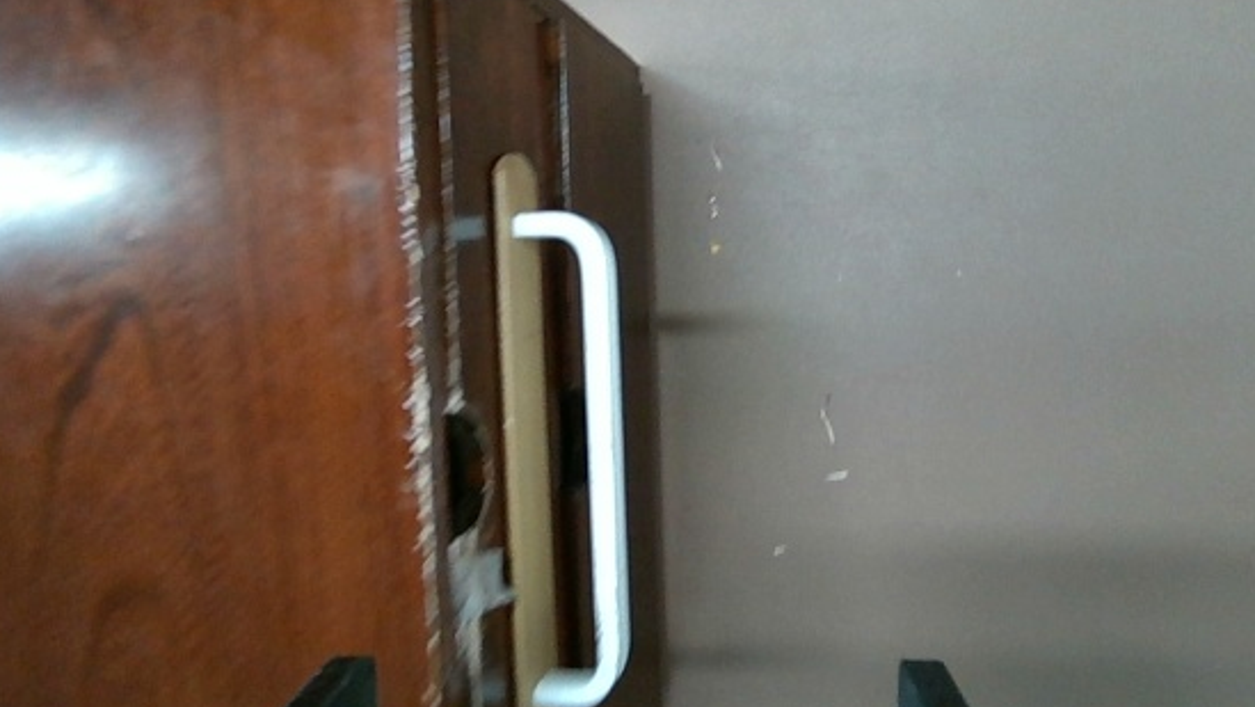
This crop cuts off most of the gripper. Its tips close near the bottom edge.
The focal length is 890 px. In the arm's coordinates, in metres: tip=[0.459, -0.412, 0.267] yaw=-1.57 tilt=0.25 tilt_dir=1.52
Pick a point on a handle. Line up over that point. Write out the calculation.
Handle: pixel (609, 451)
Where the gripper would land: (815, 431)
Error right in the image ≈ -0.047 m
Error up in the image ≈ 0.019 m (measured parallel to the ground, though from here the point appears below the landing spot)
Image right, in the arm's axes = (cos(yaw), sin(yaw)) = (cos(-1.57), sin(-1.57)) = (0.001, -1.000)
Image up, in the arm's axes = (-sin(yaw), cos(yaw)) = (1.000, 0.001)
Move = error right × image right + error up × image up = -0.047 × (0.001, -1.000) + 0.019 × (1.000, 0.001) = (0.019, 0.047) m
Target = tip + move = (0.459, -0.412) + (0.019, 0.047) = (0.478, -0.365) m
Distance to move = √(0.019² + 0.047²) = 0.051 m
Lined up already (within 0.02 m)? 0.051 ≥ 0.02, so no
